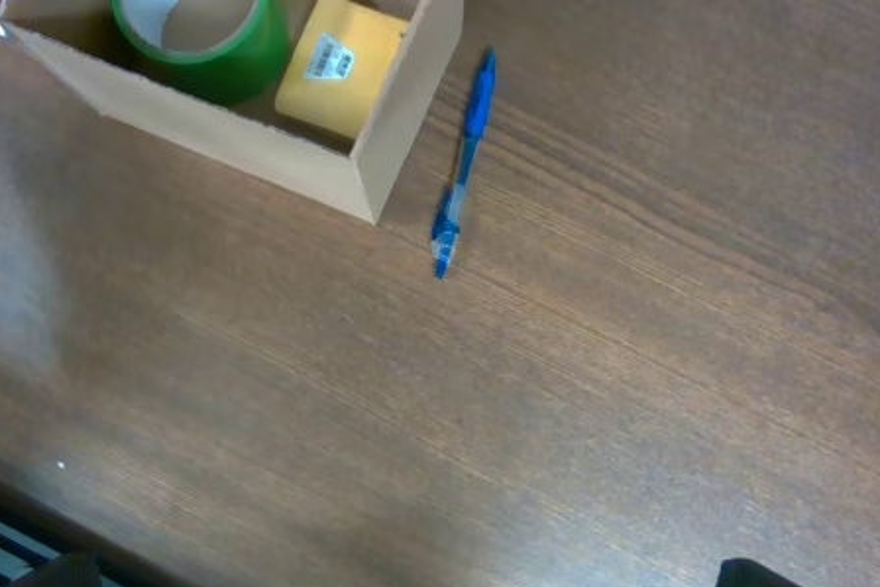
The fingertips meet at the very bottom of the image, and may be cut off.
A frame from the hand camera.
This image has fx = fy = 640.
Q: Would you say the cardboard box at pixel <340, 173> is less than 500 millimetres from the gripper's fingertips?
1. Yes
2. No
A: 1
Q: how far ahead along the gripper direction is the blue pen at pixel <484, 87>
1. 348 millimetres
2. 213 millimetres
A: 1
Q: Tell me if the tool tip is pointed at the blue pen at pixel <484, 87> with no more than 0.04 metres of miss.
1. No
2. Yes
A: 1
